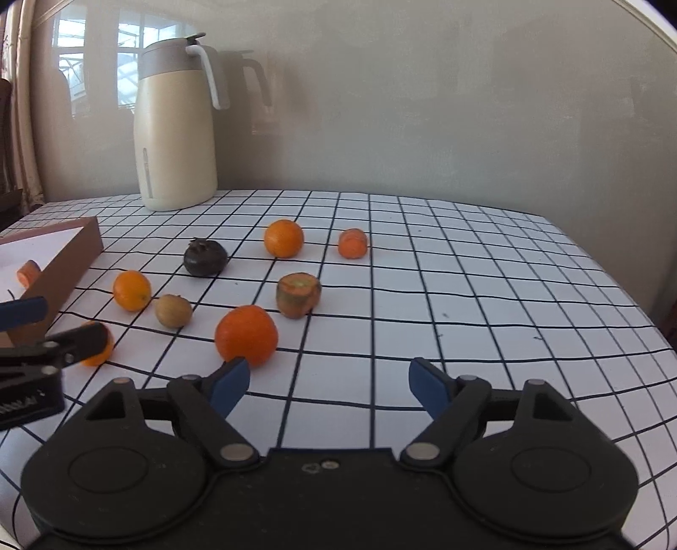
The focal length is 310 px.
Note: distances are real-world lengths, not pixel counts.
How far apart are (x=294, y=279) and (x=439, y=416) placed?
0.179 m

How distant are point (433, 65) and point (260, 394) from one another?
1.721 ft

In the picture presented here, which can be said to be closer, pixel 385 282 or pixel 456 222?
pixel 385 282

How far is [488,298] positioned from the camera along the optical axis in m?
0.262

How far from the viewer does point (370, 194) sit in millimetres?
534

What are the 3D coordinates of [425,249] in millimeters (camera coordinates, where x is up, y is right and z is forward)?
(43, 103, 340)

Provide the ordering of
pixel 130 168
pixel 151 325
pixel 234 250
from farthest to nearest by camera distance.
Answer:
pixel 130 168 > pixel 234 250 > pixel 151 325

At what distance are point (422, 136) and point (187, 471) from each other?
54.2 centimetres

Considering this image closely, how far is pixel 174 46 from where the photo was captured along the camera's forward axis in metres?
0.308

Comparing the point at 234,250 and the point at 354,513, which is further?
the point at 234,250

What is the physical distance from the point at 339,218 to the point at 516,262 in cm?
23.1

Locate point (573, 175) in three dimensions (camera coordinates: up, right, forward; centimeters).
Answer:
(22.1, 47.1, 45.5)

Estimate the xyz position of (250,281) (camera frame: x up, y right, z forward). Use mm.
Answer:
(6, -73, 275)

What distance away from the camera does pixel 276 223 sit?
0.304 metres

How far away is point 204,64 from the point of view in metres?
0.330

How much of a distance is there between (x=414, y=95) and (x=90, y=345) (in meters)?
0.532

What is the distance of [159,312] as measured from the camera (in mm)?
205

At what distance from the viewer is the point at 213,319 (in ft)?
0.753

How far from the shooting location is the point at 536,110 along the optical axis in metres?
0.408

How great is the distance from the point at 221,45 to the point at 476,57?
0.436 m

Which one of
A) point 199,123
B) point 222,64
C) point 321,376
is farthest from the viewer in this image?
point 222,64

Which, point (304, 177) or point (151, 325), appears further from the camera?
point (304, 177)

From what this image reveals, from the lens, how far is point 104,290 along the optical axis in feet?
0.837
